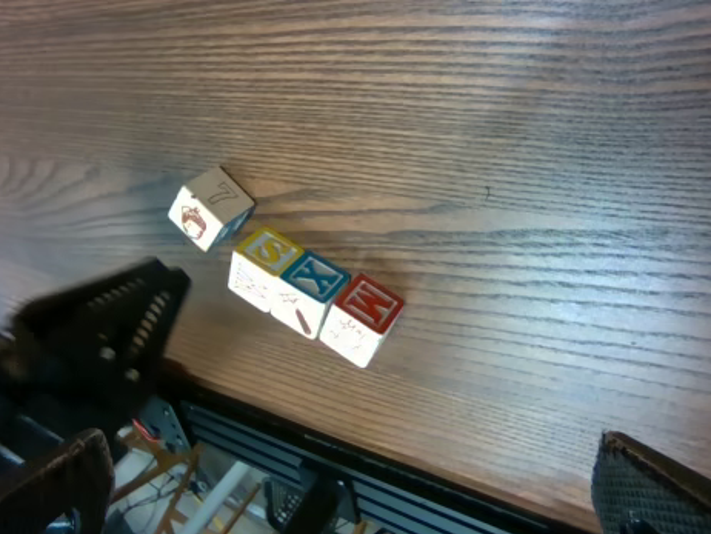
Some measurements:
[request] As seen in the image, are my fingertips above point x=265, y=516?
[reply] Yes.
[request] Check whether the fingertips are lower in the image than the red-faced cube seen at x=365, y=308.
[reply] Yes.
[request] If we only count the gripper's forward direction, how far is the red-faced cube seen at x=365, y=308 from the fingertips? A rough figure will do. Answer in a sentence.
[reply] It's 15 centimetres.
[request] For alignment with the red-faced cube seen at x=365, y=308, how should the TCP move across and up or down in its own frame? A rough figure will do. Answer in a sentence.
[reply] Move 1 centimetre to the right and 5 centimetres down.
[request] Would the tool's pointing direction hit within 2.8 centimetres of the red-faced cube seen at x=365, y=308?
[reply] no
